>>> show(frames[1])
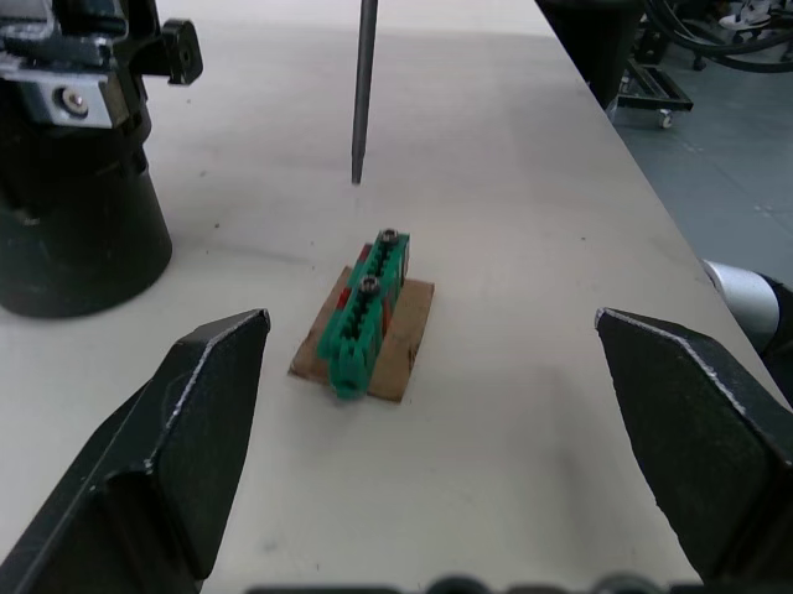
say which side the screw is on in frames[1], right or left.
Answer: left
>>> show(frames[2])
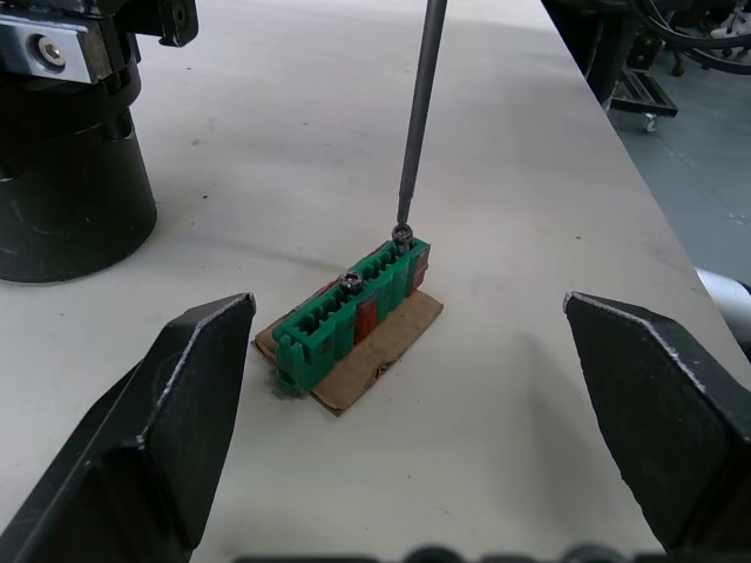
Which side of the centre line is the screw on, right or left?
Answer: left
